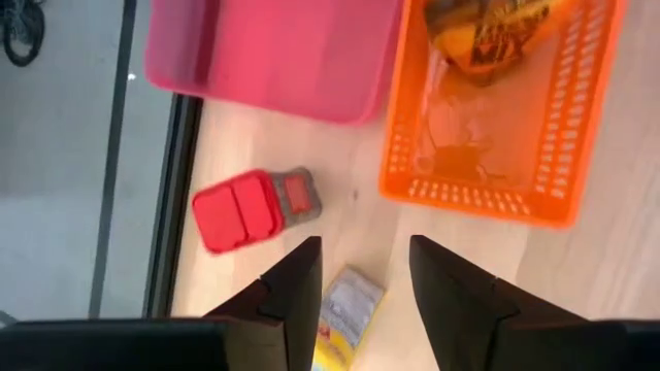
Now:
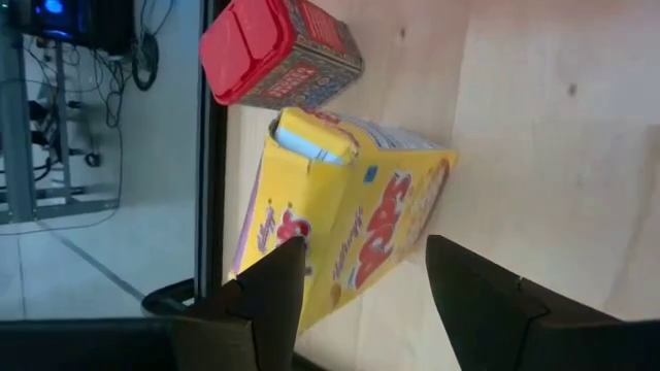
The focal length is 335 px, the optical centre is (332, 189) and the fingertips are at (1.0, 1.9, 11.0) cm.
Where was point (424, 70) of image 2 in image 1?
[369, 227]
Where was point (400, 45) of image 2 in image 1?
[353, 203]
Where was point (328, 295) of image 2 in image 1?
out of view
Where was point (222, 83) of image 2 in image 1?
[215, 242]
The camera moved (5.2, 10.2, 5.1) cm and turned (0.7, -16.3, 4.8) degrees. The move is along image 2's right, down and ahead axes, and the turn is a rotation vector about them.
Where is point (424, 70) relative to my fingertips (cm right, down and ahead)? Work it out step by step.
Match in image 1: (369, 227)
Lens distortion: small
With the camera's turn undone = (369, 227) rotated by (-0.7, 16.3, -4.8) degrees = (475, 227)
Shift in y = 227 − 70 = 157 px
Pixels from centre = 227 − 189 = 38 px
Depth = (focal length × move down − pixels from centre × move ahead) / shift = (335 × 10.2 − 38 × 5.1) / 157 = (3417 − 193.8) / 157 = 3223.2 / 157 = 20.5 cm
Right of the camera = (x − centre x) × depth / focal length = (424 − 332) × 20.5 / 335 = 5.6 cm
Down from the camera = (y − centre y) × depth / focal length = (70 − 189) × 20.5 / 335 = -7.3 cm
From the fingertips = (right, down, depth) − fingertips = (5.6, -7.3, 20.5) − (1.0, 1.9, 11.0) = (4.6, -9.2, 9.5) cm
Would the fingertips close on that exact spot? no
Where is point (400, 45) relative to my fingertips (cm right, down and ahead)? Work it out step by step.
Match in image 1: (353, 203)
Lens distortion: small
With the camera's turn undone = (353, 203) rotated by (-0.7, 16.3, -4.8) degrees = (454, 202)
Shift in y = 202 − 45 = 157 px
Pixels from centre = 202 − 189 = 13 px
Depth = (focal length × move down − pixels from centre × move ahead) / shift = (335 × 10.2 − 13 × 5.1) / 157 = (3417 − 66.3) / 157 = 3350.7 / 157 = 21.3 cm
Right of the camera = (x − centre x) × depth / focal length = (400 − 332) × 21.3 / 335 = 4.3 cm
Down from the camera = (y − centre y) × depth / focal length = (45 − 189) × 21.3 / 335 = -9.2 cm
From the fingertips = (right, down, depth) − fingertips = (4.3, -9.2, 21.3) − (1.0, 1.9, 11.0) = (3.3, -11.1, 10.3) cm
Would the fingertips close on that exact spot? no
